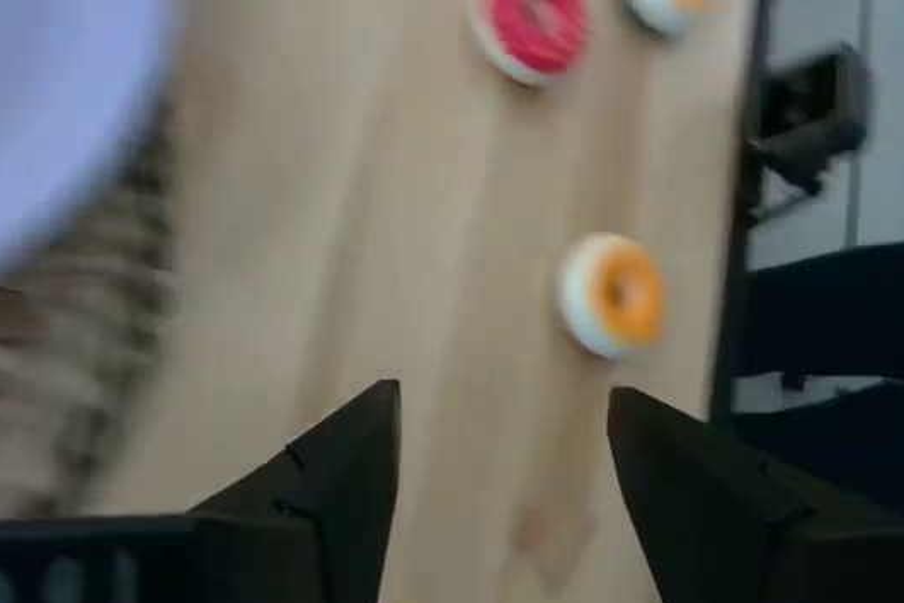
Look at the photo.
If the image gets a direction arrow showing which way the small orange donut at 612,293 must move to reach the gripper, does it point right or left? Left
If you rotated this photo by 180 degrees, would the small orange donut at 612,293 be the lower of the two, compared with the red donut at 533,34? No
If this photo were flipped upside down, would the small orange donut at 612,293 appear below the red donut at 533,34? No
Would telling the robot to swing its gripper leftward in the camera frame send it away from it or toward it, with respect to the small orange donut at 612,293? Away from it
